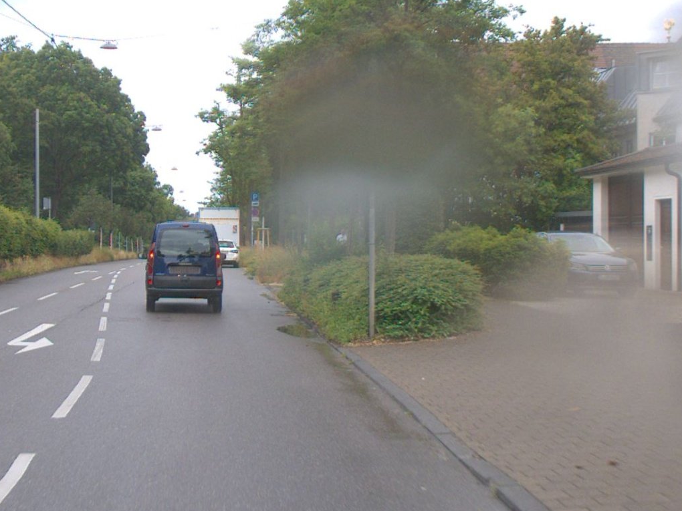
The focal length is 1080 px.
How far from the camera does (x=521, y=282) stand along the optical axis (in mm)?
22458

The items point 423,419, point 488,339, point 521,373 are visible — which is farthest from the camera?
point 488,339

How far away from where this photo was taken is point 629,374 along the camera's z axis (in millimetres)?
10831

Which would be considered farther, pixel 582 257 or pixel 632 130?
pixel 632 130

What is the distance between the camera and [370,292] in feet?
53.8

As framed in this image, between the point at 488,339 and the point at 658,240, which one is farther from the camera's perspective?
the point at 658,240

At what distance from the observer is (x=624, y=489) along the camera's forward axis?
20.9ft

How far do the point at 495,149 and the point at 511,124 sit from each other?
1146 millimetres

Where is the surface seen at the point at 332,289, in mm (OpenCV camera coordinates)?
(-161, 595, 19836)

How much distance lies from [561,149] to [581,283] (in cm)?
1700

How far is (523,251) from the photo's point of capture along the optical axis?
22375 millimetres

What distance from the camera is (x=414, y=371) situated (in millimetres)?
12081

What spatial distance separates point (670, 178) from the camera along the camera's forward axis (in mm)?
29142

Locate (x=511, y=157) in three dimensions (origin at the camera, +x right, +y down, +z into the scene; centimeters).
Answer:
(606, -335, 3896)

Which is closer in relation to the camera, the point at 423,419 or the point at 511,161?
the point at 423,419

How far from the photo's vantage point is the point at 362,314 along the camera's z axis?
16061 mm

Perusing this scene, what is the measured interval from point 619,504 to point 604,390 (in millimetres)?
4010

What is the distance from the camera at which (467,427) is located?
8.73 m

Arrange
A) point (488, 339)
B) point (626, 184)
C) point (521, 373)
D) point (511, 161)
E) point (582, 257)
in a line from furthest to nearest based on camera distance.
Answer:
point (511, 161) → point (626, 184) → point (582, 257) → point (488, 339) → point (521, 373)

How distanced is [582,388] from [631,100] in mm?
37146

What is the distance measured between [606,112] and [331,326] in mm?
27803

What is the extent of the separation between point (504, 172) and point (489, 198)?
1.08 meters

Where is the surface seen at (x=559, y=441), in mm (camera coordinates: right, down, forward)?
(1564, 1276, 7930)
